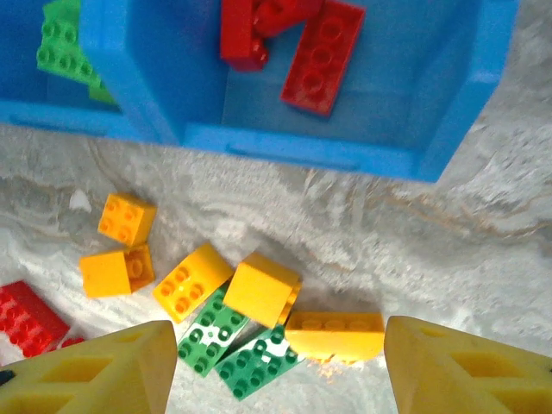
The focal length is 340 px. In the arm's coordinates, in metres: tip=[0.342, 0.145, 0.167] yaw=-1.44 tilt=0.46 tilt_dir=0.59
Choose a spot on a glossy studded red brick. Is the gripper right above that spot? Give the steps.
Glossy studded red brick: pixel (330, 34)
Going straight down, the gripper lands at: (324, 249)
Error right in the image ≈ 0.009 m
Error up in the image ≈ 0.136 m
Image right, in the arm's axes = (cos(yaw), sin(yaw)) = (cos(-1.44), sin(-1.44)) = (0.130, -0.991)
Image up, in the arm's axes = (-sin(yaw), cos(yaw)) = (0.991, 0.130)
Move = error right × image right + error up × image up = 0.009 × (0.130, -0.991) + 0.136 × (0.991, 0.130) = (0.136, 0.009) m
New position = tip + move = (0.342, 0.145) + (0.136, 0.009) = (0.478, 0.154) m
Length of the move = √(0.136² + 0.009²) = 0.136 m
Lined up (within 0.02 m)? 0.136 ≥ 0.02, so no
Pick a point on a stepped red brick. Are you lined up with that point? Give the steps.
Stepped red brick: pixel (277, 16)
Going straight down, the gripper lands at: (324, 249)
Error right in the image ≈ -0.022 m
Error up in the image ≈ 0.145 m
Image right, in the arm's axes = (cos(yaw), sin(yaw)) = (cos(-1.44), sin(-1.44)) = (0.130, -0.991)
Image up, in the arm's axes = (-sin(yaw), cos(yaw)) = (0.991, 0.130)
Move = error right × image right + error up × image up = -0.022 × (0.130, -0.991) + 0.145 × (0.991, 0.130) = (0.141, 0.041) m
New position = tip + move = (0.342, 0.145) + (0.141, 0.041) = (0.483, 0.186) m
Length of the move = √(0.141² + 0.041²) = 0.147 m
Lined up (within 0.02 m)? 0.147 ≥ 0.02, so no
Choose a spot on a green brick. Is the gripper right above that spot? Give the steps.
Green brick: pixel (267, 357)
Going straight down, the gripper lands at: (324, 249)
Error right in the image ≈ -0.039 m
Error up in the image ≈ -0.074 m
Image right, in the arm's axes = (cos(yaw), sin(yaw)) = (cos(-1.44), sin(-1.44)) = (0.130, -0.991)
Image up, in the arm's axes = (-sin(yaw), cos(yaw)) = (0.991, 0.130)
Move = error right × image right + error up × image up = -0.039 × (0.130, -0.991) + (-0.074) × (0.991, 0.130) = (-0.078, 0.029) m
New position = tip + move = (0.342, 0.145) + (-0.078, 0.029) = (0.264, 0.174) m
Length of the move = √((-0.078)² + 0.029²) = 0.083 m
Lined up (within 0.02 m)? 0.083 ≥ 0.02, so no
